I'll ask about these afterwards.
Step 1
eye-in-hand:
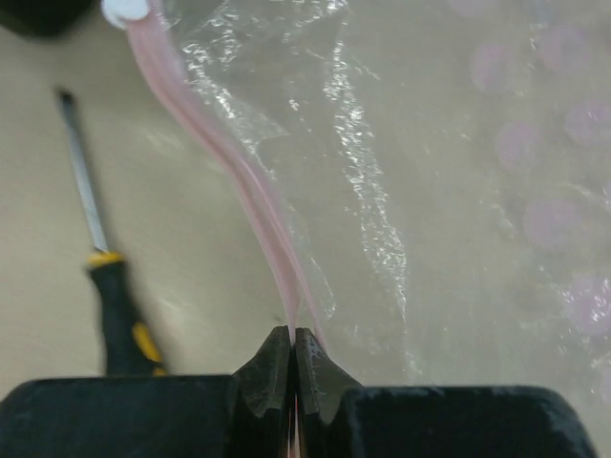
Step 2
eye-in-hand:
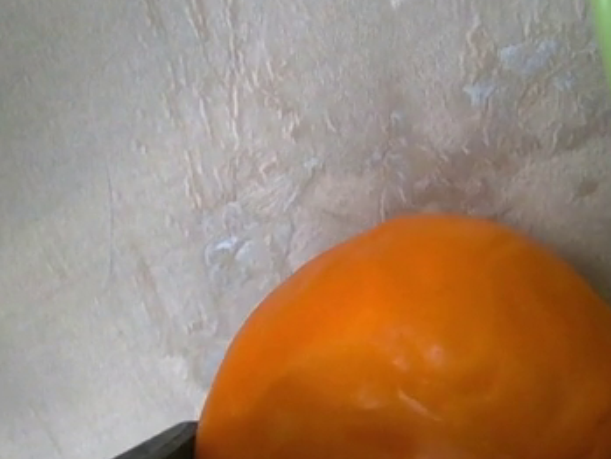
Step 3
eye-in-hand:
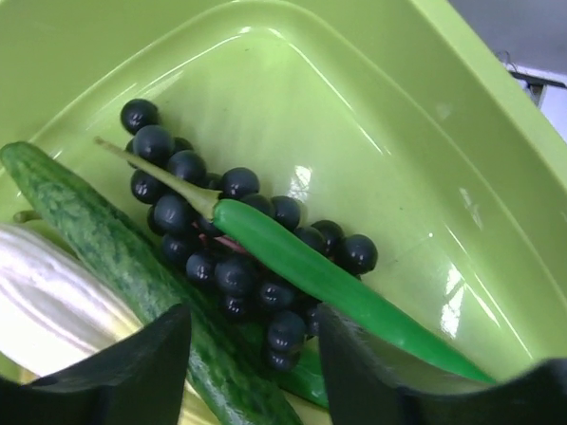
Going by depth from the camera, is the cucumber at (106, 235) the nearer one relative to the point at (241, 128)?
Yes.
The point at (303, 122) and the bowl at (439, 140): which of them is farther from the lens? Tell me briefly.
The point at (303, 122).
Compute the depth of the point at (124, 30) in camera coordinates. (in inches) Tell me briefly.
Approximately 7.4 in.
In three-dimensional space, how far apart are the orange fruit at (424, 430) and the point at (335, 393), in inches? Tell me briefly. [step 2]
Straight line: 0.6 in.
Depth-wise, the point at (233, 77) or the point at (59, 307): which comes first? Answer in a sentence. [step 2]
The closer one is the point at (233, 77).
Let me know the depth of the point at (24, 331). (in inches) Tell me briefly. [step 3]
Roughly 7.5 in.
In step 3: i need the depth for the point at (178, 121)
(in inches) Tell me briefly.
Somewhere near 8.5 in.
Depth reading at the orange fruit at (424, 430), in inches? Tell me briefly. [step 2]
Around 4.2 in.
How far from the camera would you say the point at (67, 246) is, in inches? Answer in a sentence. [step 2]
It's 8.0 in away.
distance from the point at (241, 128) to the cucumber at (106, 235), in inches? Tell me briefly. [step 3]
Estimated: 3.4 in.
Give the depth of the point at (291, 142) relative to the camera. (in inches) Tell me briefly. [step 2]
6.4 in.
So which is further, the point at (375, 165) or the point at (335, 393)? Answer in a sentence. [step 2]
The point at (375, 165) is the more distant one.
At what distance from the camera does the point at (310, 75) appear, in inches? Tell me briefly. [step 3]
Depth: 8.2 in.
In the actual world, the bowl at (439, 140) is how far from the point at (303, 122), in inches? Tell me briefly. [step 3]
About 2.6 in apart.
